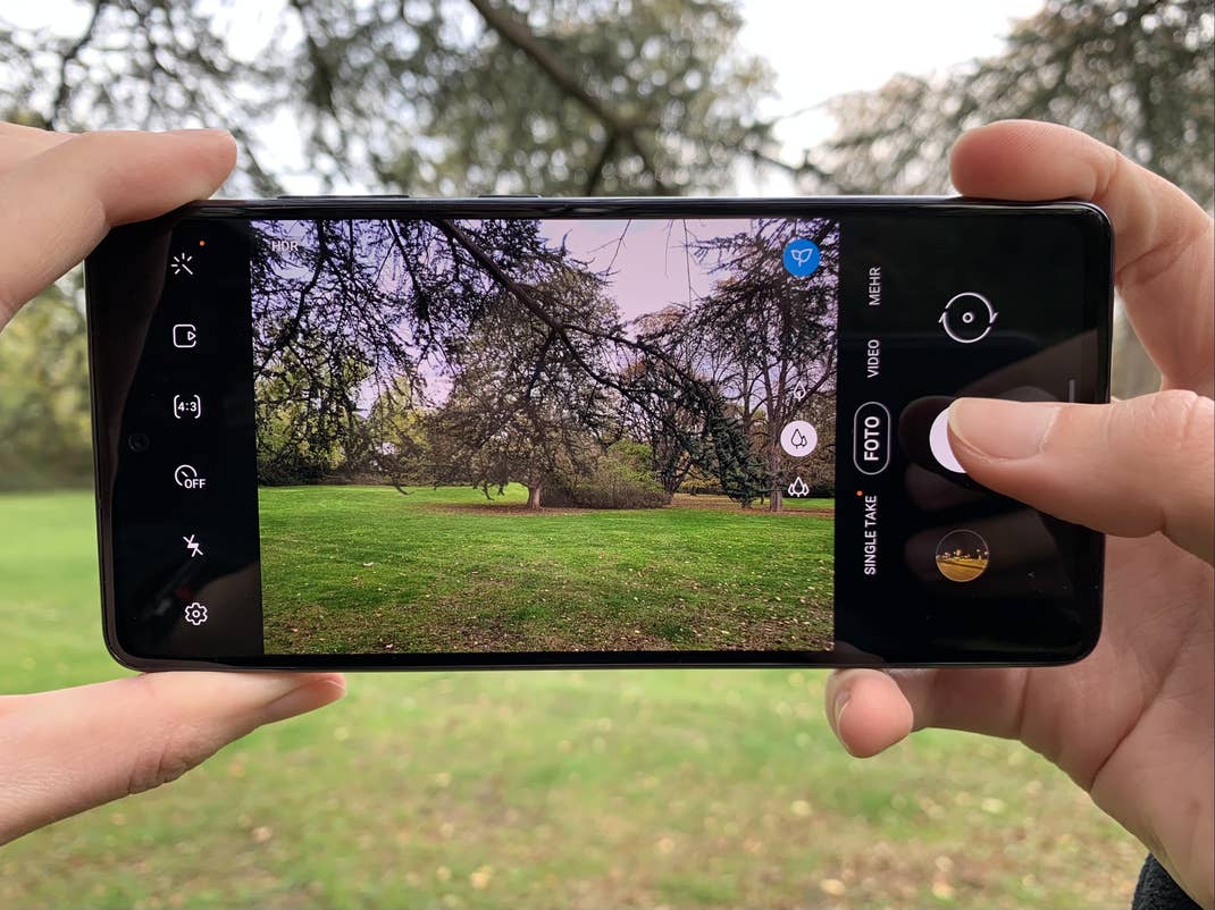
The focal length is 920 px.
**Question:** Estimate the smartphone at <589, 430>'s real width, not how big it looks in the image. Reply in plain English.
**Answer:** Looks like 0.07 metres.

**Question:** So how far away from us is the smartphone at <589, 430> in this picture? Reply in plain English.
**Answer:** Around 0.15 metres.

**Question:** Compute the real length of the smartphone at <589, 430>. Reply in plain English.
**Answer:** close to 0.16 metres

